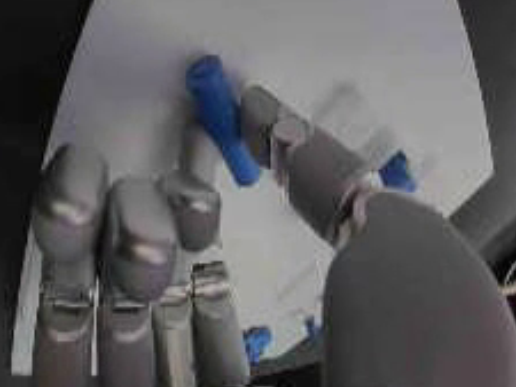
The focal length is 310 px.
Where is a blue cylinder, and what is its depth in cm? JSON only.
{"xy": [212, 90], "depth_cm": 10.8}
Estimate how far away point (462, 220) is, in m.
0.37
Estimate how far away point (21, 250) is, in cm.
14.6
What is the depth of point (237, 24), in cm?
10.5
